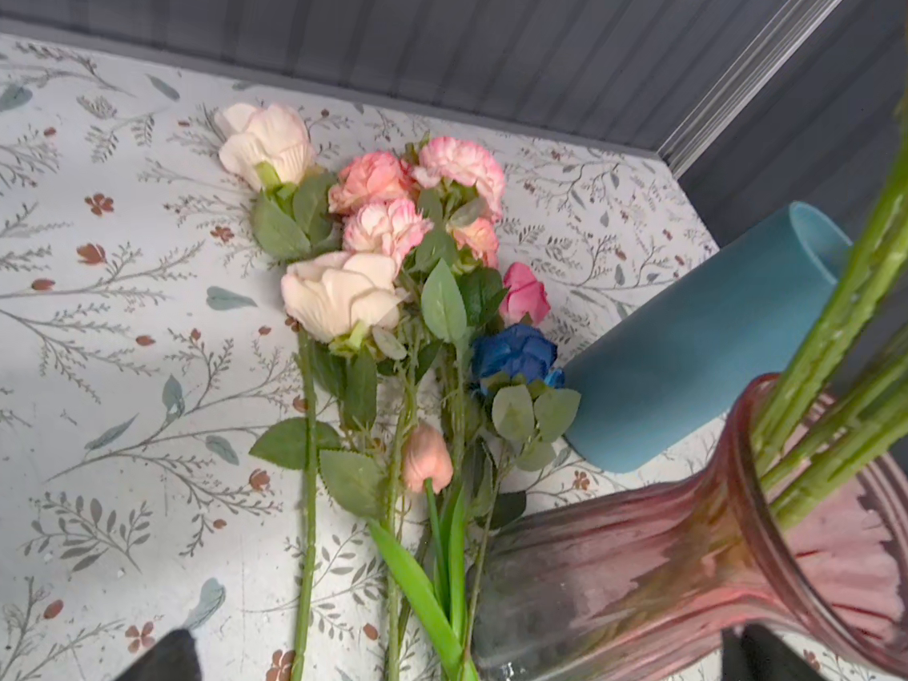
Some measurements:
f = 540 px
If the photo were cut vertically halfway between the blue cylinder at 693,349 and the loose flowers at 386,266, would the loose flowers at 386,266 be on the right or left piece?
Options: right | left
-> left
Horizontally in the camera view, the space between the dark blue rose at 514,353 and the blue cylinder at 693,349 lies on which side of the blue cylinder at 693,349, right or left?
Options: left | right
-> left
